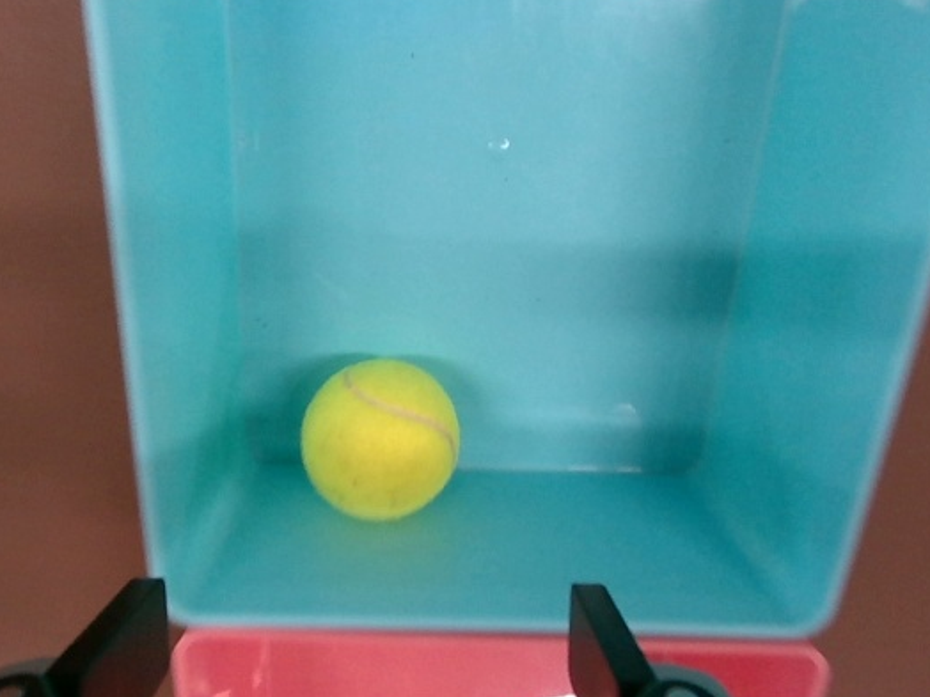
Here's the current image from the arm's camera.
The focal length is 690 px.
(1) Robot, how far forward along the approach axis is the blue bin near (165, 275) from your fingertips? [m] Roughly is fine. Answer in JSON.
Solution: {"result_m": 0.07}
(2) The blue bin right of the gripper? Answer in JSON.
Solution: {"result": false}
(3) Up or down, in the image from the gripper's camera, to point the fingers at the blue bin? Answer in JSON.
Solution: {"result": "up"}
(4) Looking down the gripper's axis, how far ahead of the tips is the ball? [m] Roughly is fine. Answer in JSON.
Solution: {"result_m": 0.11}
